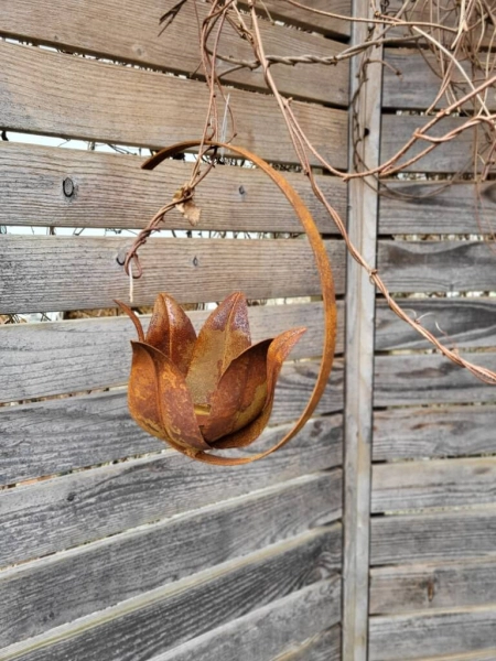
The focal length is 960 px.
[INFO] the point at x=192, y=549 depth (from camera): 122.1 cm.
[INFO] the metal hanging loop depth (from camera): 83.7 cm.
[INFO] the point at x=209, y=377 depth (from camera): 96.6 cm.
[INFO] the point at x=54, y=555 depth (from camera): 108.5 cm.
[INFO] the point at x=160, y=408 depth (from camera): 86.7 cm.
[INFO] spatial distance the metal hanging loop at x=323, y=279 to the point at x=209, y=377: 18.9 cm.
